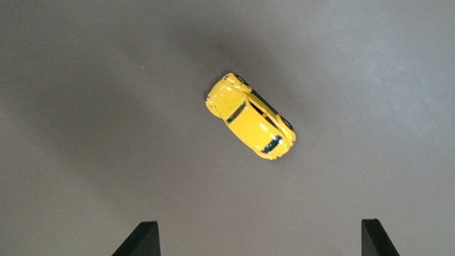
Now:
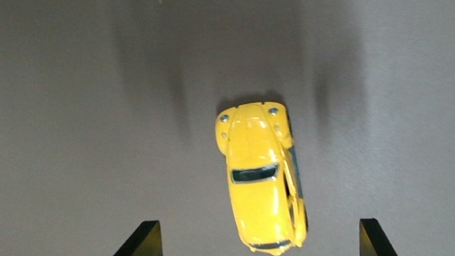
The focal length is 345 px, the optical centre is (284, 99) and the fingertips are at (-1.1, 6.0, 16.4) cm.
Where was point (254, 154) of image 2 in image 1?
[231, 104]
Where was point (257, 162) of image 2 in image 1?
[234, 107]
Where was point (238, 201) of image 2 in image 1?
[237, 130]
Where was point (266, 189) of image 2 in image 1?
[243, 115]
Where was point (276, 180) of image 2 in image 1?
[248, 108]
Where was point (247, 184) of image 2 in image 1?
[235, 119]
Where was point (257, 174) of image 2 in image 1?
[237, 112]
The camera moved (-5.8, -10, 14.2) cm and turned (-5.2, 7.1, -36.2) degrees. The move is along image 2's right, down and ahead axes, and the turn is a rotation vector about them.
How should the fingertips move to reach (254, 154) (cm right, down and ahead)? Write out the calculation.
In image 1: (231, 104)
Lens distortion: small
Corrected for the turn = (231, 104) rotated by (5.2, -7.1, 36.2) degrees = (206, 28)
Disparity in y = 28 − 154 = -126 px
Pixels from centre = 28 − 99 = -71 px
Depth = (focal length × move down − pixels from centre × move ahead) ÷ disparity = (345 × (-10) − (-71) × 14.2) ÷ (-126) = (-3450 − (-1008.2)) ÷ (-126) = -2441.8 ÷ (-126) = 19.4 cm
Right of the camera = (x − centre x) × depth ÷ focal length = (254 − 284) × 19.4 ÷ 345 = -1.7 cm
Down from the camera = (y − centre y) × depth ÷ focal length = (154 − 99) × 19.4 ÷ 345 = 3.1 cm
From the fingertips = (right, down, depth) − fingertips = (-1.7, 3.1, 19.4) − (-1.1, 6.0, 16.4) = (-0.6, -2.9, 3.0) cm
If I closed now, would that point be between the fingertips? no
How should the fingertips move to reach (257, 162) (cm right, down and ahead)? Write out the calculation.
In image 1: (234, 107)
Lens distortion: small
Corrected for the turn = (234, 107) rotated by (5.2, -7.1, 36.2) degrees = (207, 32)
Disparity in y = 32 − 162 = -130 px
Pixels from centre = 32 − 99 = -67 px
Depth = (focal length × move down − pixels from centre × move ahead) ÷ disparity = (345 × (-10) − (-67) × 14.2) ÷ (-130) = (-3450 − (-951.4)) ÷ (-130) = -2498.6 ÷ (-130) = 19.2 cm
Right of the camera = (x − centre x) × depth ÷ focal length = (257 − 284) × 19.2 ÷ 345 = -1.5 cm
Down from the camera = (y − centre y) × depth ÷ focal length = (162 − 99) × 19.2 ÷ 345 = 3.5 cm
From the fingertips = (right, down, depth) − fingertips = (-1.5, 3.5, 19.2) − (-1.1, 6.0, 16.4) = (-0.4, -2.5, 2.8) cm
If I closed now, would that point be between the fingertips? no
